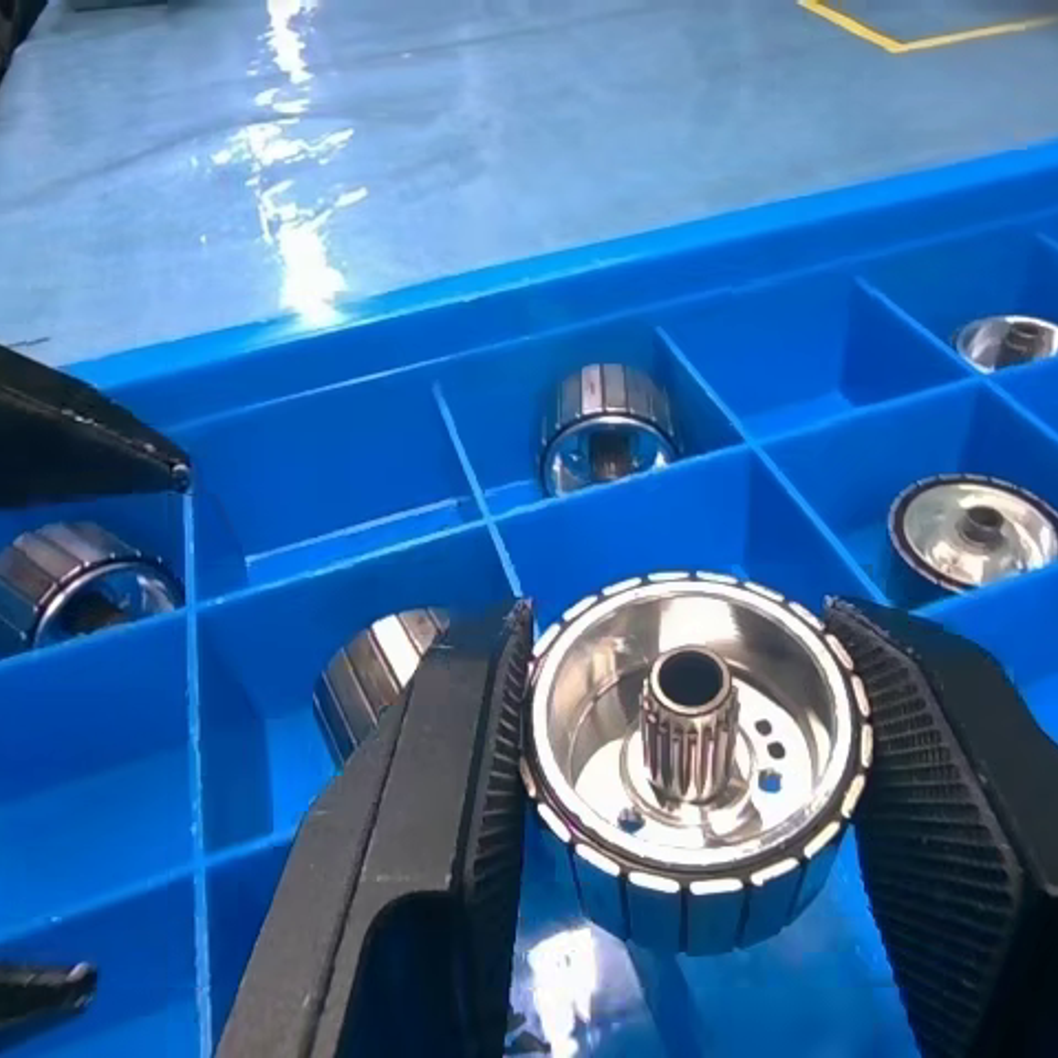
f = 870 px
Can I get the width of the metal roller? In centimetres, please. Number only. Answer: 3.2
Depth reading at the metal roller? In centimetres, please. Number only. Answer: 8.1
